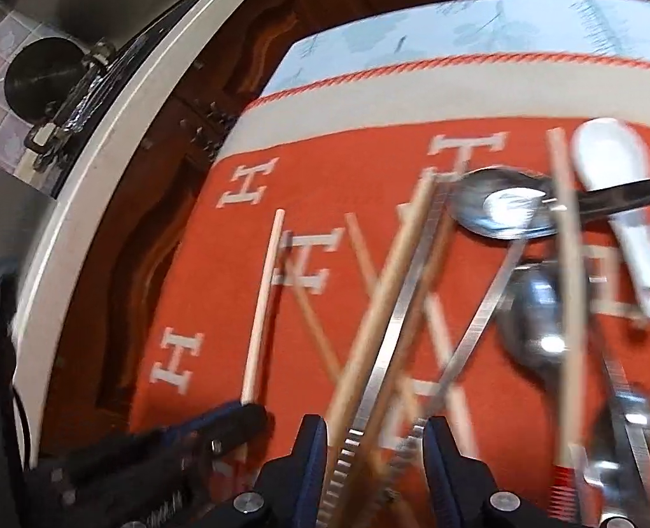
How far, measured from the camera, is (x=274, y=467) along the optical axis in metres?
0.089

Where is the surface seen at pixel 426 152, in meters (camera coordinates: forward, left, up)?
(0.237, -0.062, 0.073)

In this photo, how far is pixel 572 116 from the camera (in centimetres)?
19.5

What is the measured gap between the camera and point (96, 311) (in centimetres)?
34.2

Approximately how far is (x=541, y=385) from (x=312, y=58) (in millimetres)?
387

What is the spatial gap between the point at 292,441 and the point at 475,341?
0.110 metres

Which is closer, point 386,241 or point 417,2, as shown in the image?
point 386,241

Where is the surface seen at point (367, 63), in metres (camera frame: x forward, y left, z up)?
(0.332, -0.033, 0.190)

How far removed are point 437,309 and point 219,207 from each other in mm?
216

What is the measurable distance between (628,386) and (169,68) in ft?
1.620

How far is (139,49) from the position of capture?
0.520m

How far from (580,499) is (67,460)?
22.9 cm

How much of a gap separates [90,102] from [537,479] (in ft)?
2.163

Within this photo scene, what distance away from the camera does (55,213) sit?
0.328 metres

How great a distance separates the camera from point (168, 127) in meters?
0.410

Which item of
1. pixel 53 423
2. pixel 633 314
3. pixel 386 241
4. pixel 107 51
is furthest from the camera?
pixel 107 51

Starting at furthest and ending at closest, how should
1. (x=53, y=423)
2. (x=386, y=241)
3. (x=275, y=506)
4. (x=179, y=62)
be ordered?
(x=179, y=62) > (x=53, y=423) > (x=386, y=241) > (x=275, y=506)

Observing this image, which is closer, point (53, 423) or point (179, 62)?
point (53, 423)

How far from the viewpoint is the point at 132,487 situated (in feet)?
0.349

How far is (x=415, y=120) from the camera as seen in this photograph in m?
0.256

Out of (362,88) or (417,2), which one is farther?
(417,2)

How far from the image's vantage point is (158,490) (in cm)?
11.0

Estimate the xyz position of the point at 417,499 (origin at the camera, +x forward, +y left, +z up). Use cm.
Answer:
(14.8, -4.0, -10.4)
